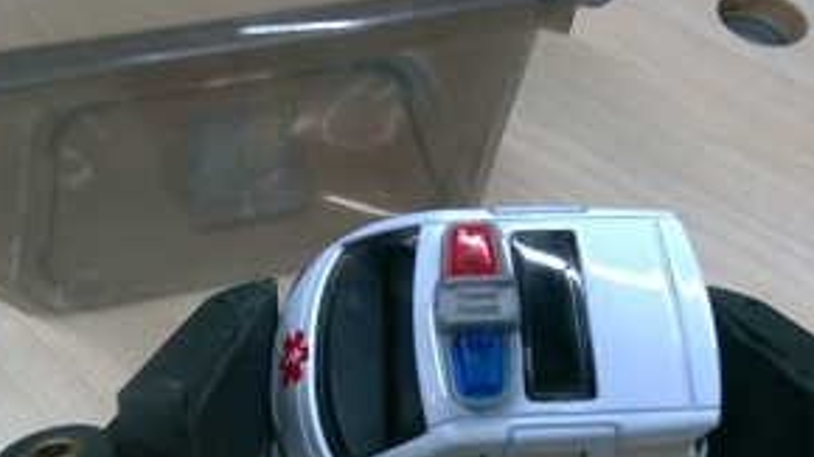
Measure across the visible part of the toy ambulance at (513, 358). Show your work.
Real size ≈ 5.7 cm
Endpoints: (276, 358), (717, 358)
Size in pixels = 717 - 276 = 441 px
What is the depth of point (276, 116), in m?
0.17
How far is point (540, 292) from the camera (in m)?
0.08
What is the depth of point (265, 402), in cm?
8.5
